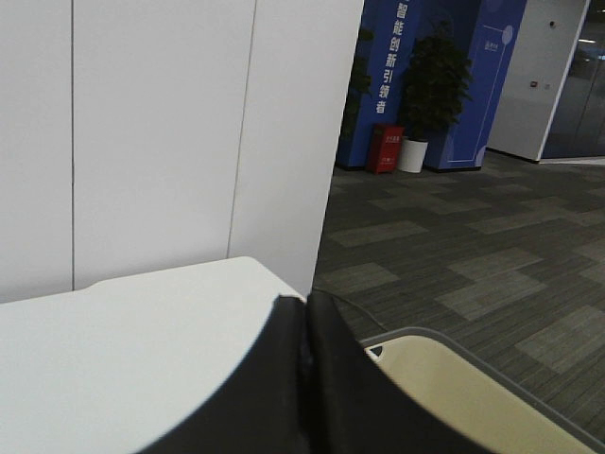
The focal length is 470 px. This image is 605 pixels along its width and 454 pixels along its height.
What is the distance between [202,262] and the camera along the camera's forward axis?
129.6cm

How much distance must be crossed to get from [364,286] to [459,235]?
148.5cm

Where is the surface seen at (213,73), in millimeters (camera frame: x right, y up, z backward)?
(-207, 314, -1106)

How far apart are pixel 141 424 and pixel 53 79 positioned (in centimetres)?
63.8

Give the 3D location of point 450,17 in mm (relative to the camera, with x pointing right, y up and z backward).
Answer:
(1812, 2285, -5696)

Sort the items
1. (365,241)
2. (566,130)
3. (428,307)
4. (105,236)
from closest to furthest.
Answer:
(105,236) → (428,307) → (365,241) → (566,130)

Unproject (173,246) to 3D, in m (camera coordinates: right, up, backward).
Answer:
(-0.328, -0.103, -1.205)

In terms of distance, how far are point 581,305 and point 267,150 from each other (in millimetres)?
2688

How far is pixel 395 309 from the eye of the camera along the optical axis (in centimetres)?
263.0

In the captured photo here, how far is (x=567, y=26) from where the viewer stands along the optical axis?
265.32 inches

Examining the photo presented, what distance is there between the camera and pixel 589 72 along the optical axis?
7213mm

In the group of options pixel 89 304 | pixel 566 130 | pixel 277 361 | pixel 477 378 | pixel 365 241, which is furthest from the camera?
pixel 566 130

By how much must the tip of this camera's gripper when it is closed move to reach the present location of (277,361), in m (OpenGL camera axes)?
(-0.004, 0.004, 0.036)

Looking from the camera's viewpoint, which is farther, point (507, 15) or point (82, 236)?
point (507, 15)

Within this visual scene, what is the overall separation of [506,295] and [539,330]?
0.38m

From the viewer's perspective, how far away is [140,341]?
0.89 metres

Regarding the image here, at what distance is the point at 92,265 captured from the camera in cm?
107.6

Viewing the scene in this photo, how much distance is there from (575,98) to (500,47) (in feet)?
7.25

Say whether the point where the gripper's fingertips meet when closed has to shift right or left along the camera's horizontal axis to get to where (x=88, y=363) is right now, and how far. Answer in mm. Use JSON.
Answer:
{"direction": "left", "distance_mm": 369}

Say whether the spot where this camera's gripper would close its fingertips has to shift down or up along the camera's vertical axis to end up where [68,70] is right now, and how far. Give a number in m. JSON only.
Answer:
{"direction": "up", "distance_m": 0.292}

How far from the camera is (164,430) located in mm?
703

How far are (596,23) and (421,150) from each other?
141.03 inches

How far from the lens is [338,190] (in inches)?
184.23

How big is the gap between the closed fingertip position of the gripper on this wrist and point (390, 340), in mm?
592

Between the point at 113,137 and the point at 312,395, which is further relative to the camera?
the point at 113,137

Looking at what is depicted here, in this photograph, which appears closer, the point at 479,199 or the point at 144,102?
the point at 144,102

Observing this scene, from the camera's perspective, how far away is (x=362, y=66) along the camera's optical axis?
513.0 centimetres
